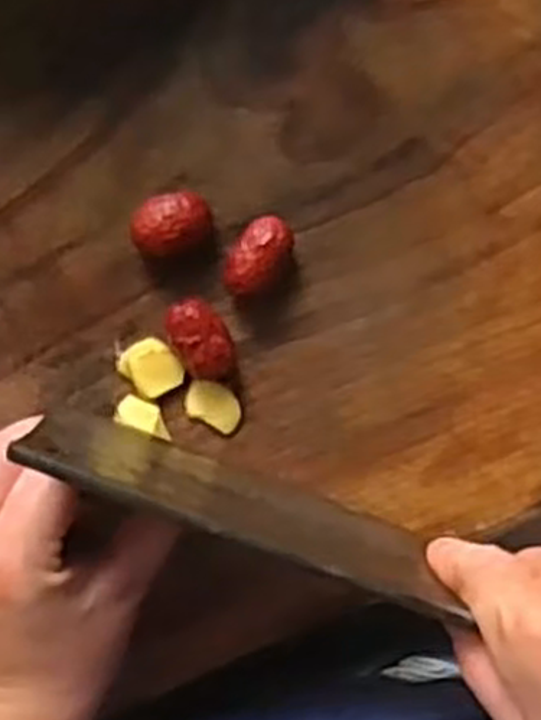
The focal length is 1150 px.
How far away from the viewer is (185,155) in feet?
1.530

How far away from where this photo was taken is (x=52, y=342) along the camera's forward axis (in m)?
0.461

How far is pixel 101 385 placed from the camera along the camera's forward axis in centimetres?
46.0

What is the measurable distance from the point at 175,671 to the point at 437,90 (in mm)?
259

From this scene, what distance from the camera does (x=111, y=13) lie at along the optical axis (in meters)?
0.459

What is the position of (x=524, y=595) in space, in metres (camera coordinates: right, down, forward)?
(0.075, 0.070, 0.338)

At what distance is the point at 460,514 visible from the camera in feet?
1.543

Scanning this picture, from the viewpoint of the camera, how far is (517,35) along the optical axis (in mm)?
475

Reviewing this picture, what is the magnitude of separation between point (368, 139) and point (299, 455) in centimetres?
12.8

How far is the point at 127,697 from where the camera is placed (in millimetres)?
466

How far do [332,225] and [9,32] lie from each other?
0.144 m

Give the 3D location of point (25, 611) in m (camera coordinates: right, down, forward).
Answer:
(-0.085, 0.087, 0.391)

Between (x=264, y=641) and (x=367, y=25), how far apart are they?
25.3 cm

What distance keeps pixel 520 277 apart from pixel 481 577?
0.521 ft

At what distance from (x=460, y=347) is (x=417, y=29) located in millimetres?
125

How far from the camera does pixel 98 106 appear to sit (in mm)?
463

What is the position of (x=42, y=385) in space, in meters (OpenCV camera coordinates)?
(-0.092, 0.011, 0.462)

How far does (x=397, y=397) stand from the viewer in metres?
0.473
